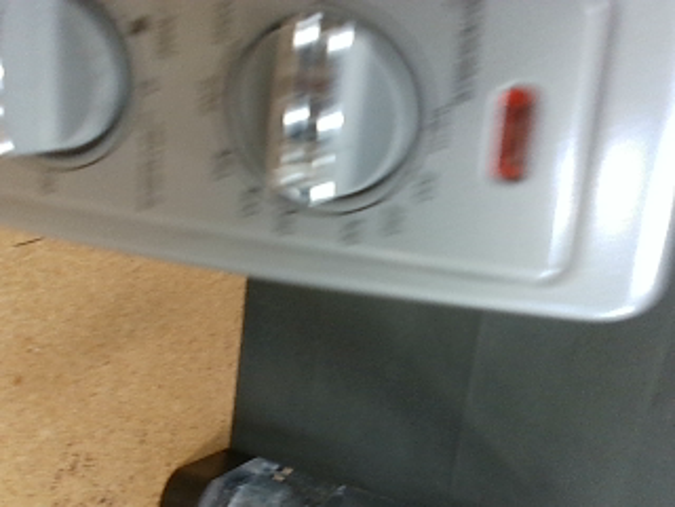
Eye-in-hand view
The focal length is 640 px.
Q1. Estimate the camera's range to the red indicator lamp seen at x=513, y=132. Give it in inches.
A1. approx. 5.2 inches

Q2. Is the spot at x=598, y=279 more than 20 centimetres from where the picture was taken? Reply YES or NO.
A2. NO

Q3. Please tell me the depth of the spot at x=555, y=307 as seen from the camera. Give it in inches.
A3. approx. 5.5 inches

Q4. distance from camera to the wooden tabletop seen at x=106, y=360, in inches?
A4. approx. 14.7 inches

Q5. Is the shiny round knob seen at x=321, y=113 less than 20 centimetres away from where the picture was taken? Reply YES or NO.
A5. YES

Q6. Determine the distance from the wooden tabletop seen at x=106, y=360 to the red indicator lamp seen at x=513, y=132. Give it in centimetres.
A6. approx. 31.1 centimetres

